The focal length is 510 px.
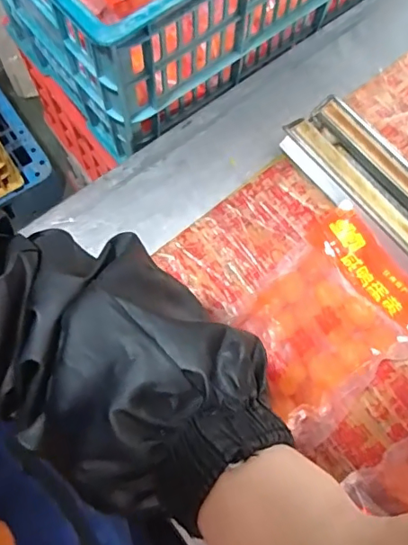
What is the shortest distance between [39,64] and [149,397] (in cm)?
60.5

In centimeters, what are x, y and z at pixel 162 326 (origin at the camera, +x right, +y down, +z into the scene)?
(-1.8, 2.2, 21.9)

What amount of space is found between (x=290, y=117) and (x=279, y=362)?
279mm

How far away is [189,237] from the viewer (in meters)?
0.50

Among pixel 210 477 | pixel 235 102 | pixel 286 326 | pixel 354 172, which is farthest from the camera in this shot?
pixel 235 102

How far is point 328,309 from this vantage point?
464 millimetres

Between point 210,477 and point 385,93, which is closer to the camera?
point 210,477

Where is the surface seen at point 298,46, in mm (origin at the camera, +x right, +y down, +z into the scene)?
(115, -275, 597)

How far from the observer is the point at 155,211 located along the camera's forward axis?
1.726 feet

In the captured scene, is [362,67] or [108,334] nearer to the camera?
[108,334]

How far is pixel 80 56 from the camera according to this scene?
1.619 feet

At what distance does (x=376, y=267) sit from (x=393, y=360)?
0.09 m

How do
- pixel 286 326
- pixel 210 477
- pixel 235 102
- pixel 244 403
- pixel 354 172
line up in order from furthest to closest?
pixel 235 102 > pixel 354 172 > pixel 286 326 > pixel 244 403 > pixel 210 477

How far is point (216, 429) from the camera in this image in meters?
0.21

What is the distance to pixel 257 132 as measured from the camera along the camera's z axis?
55.7 cm

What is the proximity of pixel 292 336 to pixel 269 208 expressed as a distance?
0.446 feet

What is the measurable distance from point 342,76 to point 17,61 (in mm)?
1038

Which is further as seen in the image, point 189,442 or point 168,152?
point 168,152

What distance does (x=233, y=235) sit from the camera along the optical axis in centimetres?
50.6

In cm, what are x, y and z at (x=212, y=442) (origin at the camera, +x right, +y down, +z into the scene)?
(0.3, 6.3, 20.2)

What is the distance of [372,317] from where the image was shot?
464mm

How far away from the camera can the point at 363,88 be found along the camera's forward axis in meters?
0.56

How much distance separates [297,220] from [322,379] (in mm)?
155
